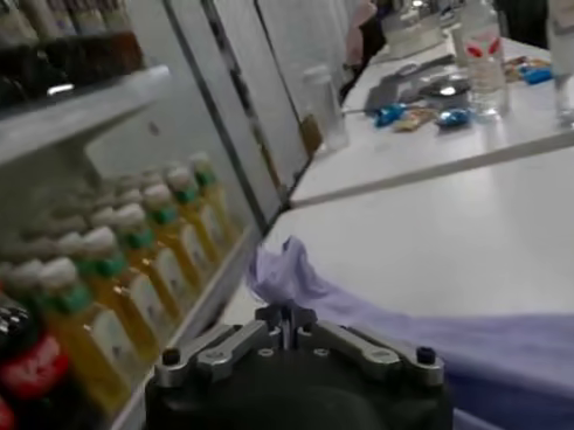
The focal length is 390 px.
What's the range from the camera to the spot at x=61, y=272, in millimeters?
433 mm
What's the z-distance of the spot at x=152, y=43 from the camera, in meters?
1.639 m
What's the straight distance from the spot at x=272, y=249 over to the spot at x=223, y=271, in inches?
6.6 in
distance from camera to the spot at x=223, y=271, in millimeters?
708 mm
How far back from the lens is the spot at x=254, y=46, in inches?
104.3 in
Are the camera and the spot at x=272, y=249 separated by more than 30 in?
No
